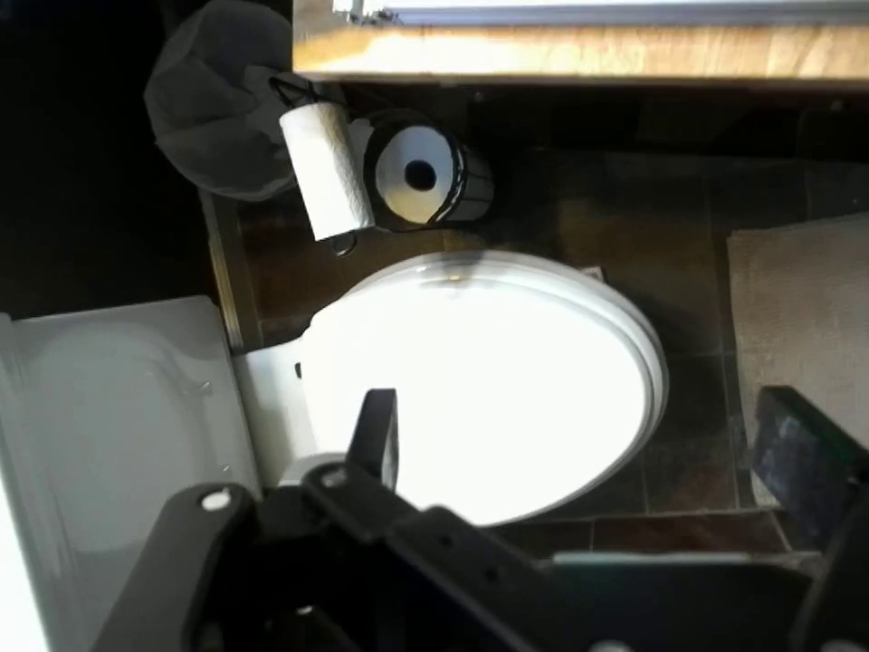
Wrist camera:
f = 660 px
(1) To make the paper roll near column 329, row 171's bounding box enclose the tank near column 115, row 407 as well, do you extend it on the left or right side?
A. left
B. right
Solution: A. left
(2) Rotate this picture by 180°. Which side is the toilet lid near column 496, row 378 on relative to the wooden worktop near column 640, row 52, left or right?
A. right
B. left
Solution: A. right
(3) Relative to the wooden worktop near column 640, row 52, does the toilet lid near column 496, row 378 belong to the background or the foreground of the shot?
A. the background
B. the foreground
Solution: A. the background
(4) If the wrist rolled 180 degrees so the camera is upside down, would the paper roll near column 329, row 171 show up to the right or left of the wooden worktop near column 640, row 52?
A. right
B. left
Solution: A. right
(5) If the toilet lid near column 496, row 378 were moved to exactly where the wooden worktop near column 640, row 52 is, would it look bigger in the photo?
A. yes
B. no
Solution: A. yes
(6) Which is horizontally closer to the image's right edge, the tank near column 115, row 407 or the toilet lid near column 496, row 378?
A. the tank
B. the toilet lid
Solution: B. the toilet lid
